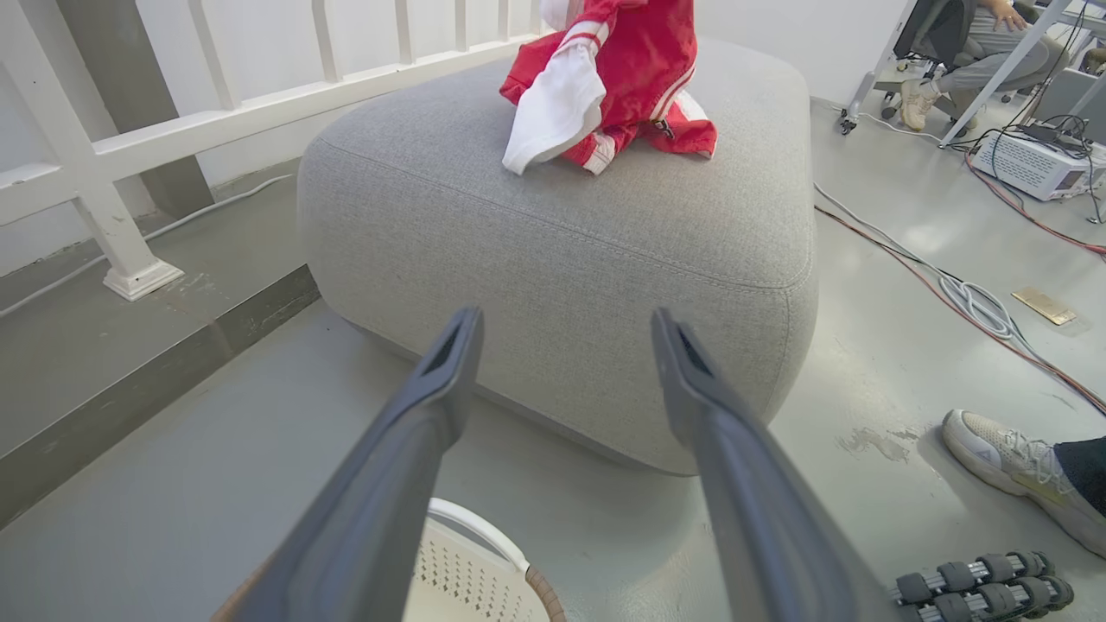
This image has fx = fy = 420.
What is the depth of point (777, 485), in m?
0.064
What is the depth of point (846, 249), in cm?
102.5
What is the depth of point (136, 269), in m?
0.533
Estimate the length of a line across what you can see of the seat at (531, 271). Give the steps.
Real span: about 52.0 cm
Endpoints: (320, 291), (818, 245)
Apparent span = sqrt((818 - 320)^2 + (291 - 245)^2) = 500 px
